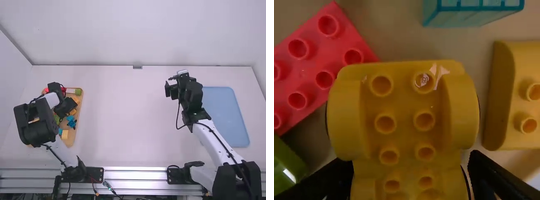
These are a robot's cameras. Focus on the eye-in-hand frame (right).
* **the round yellow block seen at (519,75) left/right of gripper:** right
* **claw alignment to the red block seen at (317,64) (metres; use signs: + is right and up):** -0.04, 0.06
* **the blue block seen at (473,12) relative to gripper (metres; count right and up and forward as positive):** 0.02, 0.08, 0.00
* **lateral correction for the green block seen at (286,167) (metres; use signs: + is right):** -0.06
* **in-hand camera vertical offset from the gripper's centerline to the round yellow block seen at (519,75) (metres; use signs: + is up):** 0.05
